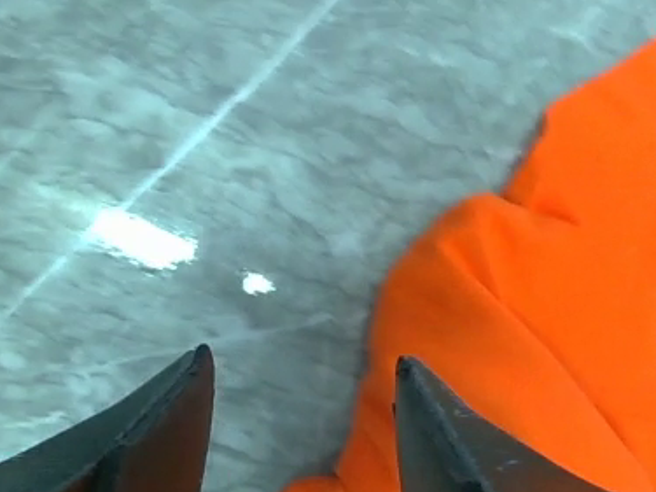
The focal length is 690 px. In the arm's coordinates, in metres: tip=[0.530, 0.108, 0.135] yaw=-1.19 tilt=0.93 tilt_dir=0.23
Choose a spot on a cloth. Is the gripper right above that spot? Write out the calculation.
Cloth: at (634, 302)
Going straight down, the gripper lands at: (256, 343)
Offset right in the picture ≈ 0.157 m
Offset up in the picture ≈ 0.019 m
Picture right, in the arm's axes = (cos(yaw), sin(yaw)) = (cos(-1.19), sin(-1.19)) = (0.372, -0.928)
Picture up, in the arm's axes = (-sin(yaw), cos(yaw)) = (0.928, 0.372)
Move = offset right × picture right + offset up × picture up = 0.157 × (0.372, -0.928) + 0.019 × (0.928, 0.372) = (0.076, -0.139) m
Target = tip + move = (0.530, 0.108) + (0.076, -0.139) = (0.606, -0.031) m
Length of the move = √(0.076² + (-0.139)²) = 0.158 m
Lined up (within 0.02 m)? 0.158 ≥ 0.02, so no
